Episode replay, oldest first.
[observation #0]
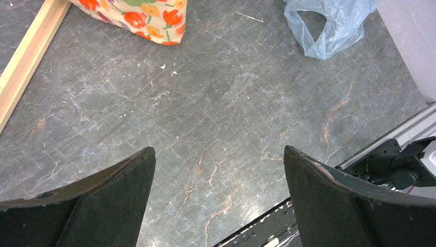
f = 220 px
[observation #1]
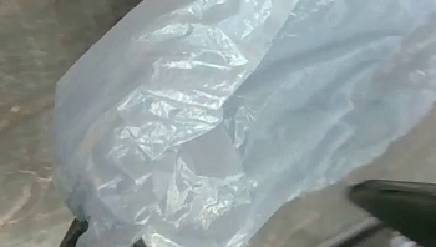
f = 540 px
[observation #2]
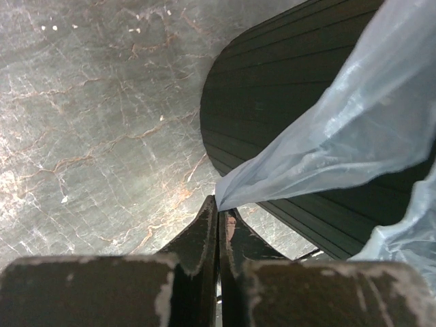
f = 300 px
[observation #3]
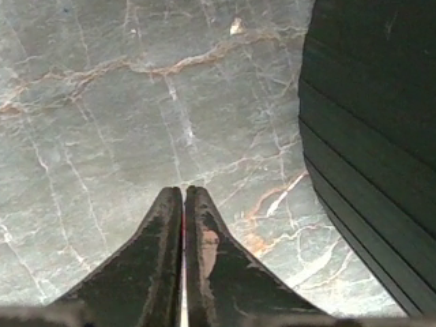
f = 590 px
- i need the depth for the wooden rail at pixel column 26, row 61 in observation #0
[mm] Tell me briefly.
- Looks like 357 millimeters.
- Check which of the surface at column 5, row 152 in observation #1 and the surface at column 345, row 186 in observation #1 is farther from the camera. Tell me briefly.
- The surface at column 345, row 186 in observation #1 is the more distant one.
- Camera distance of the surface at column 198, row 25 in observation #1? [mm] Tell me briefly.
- 126 millimeters.
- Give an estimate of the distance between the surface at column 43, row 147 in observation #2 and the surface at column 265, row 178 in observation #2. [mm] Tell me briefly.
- It's about 180 millimeters.
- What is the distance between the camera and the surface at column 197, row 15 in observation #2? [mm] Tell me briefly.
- The depth is 262 millimeters.
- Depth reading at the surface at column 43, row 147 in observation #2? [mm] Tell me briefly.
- Looks like 228 millimeters.
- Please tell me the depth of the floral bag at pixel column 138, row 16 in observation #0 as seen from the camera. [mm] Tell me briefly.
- The depth is 347 millimeters.
